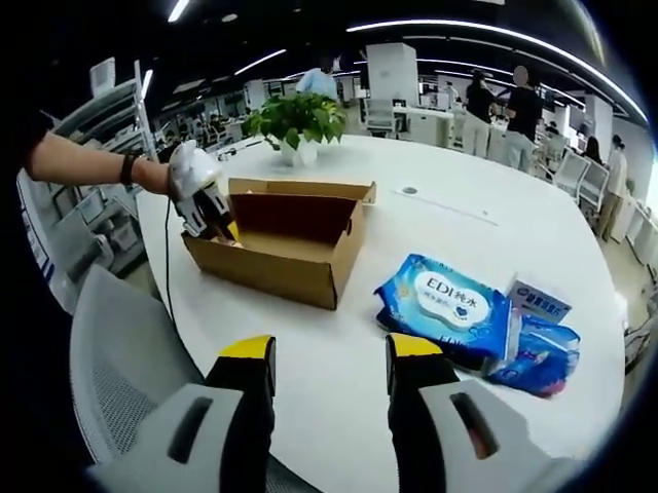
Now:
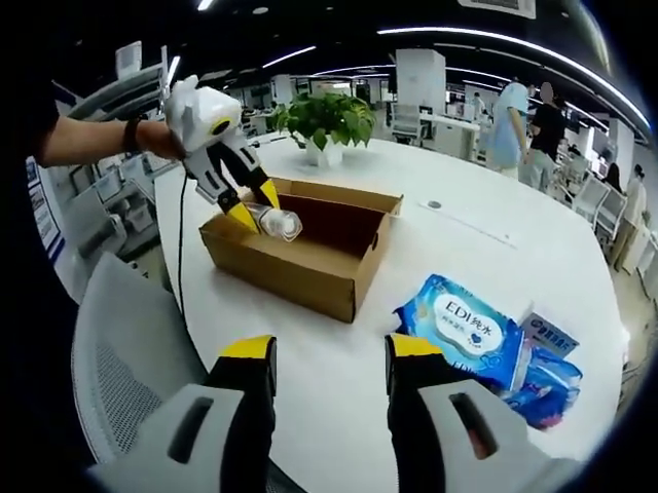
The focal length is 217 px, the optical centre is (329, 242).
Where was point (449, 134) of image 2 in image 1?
[424, 124]
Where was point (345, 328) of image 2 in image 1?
[330, 315]
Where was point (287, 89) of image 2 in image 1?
[260, 94]
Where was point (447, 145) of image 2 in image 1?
[423, 135]
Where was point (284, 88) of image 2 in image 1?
[257, 94]
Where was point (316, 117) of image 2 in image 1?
[287, 118]
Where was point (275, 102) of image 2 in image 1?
[248, 108]
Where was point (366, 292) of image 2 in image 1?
[347, 278]
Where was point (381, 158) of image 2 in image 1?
[355, 152]
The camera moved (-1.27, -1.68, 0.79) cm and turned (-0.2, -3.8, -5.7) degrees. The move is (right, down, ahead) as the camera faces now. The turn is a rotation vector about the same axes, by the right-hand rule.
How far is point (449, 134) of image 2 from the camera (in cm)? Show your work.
Same point in image 1: (424, 124)
Lens distortion: too large to triangulate
Depth ≈ 240.4 cm
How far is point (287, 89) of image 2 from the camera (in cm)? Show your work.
Same point in image 1: (260, 94)
Lens distortion: too large to triangulate
Depth ≈ 506.0 cm
